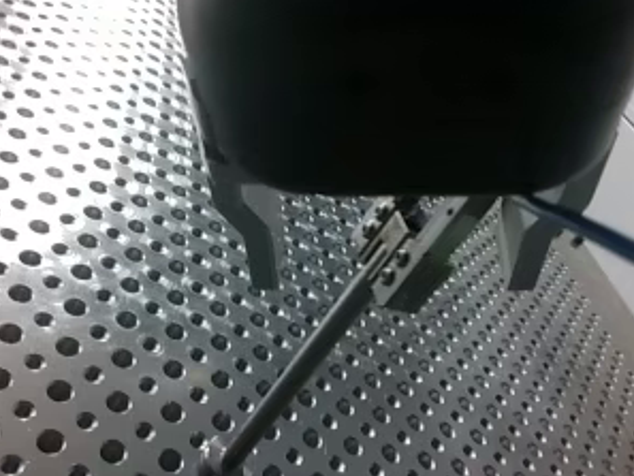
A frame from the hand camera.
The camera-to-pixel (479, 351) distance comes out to 38.8 centimeters.
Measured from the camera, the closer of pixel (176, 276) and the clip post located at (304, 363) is the clip post located at (304, 363).
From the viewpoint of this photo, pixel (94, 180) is 32.3 centimeters away.
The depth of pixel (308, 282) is 35.0 centimeters.
